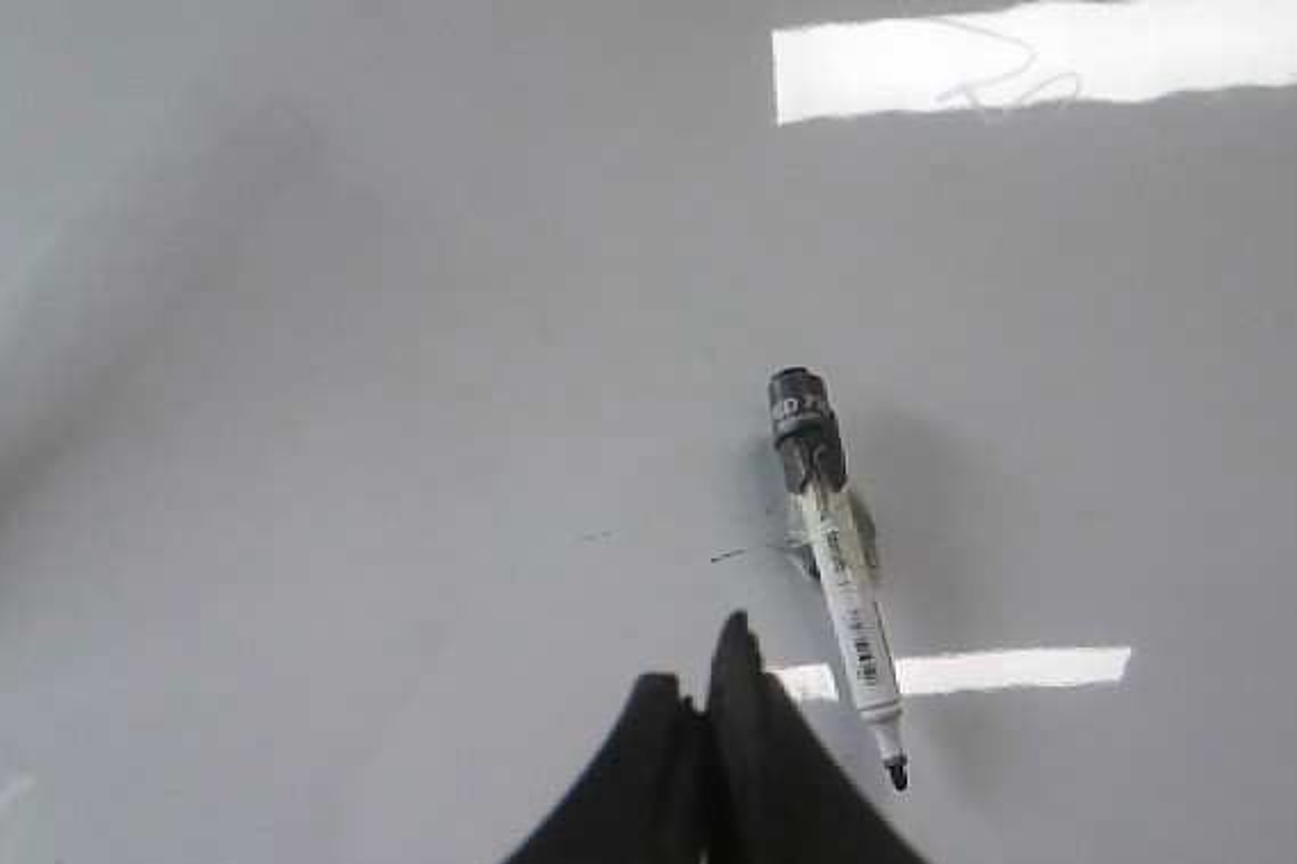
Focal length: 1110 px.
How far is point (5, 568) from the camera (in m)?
0.38
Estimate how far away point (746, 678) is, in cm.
11.7
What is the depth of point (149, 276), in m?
0.41
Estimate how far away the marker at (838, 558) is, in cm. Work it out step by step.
Actual size: about 13.8 cm
Edge pixels: (788, 369), (901, 790)
Apparent size = sqrt((901 - 788)^2 + (790 - 369)^2) = 436 px
Distance = focal length * actual size / apparent size = 1110 * 13.8 / 436 = 35.1 cm
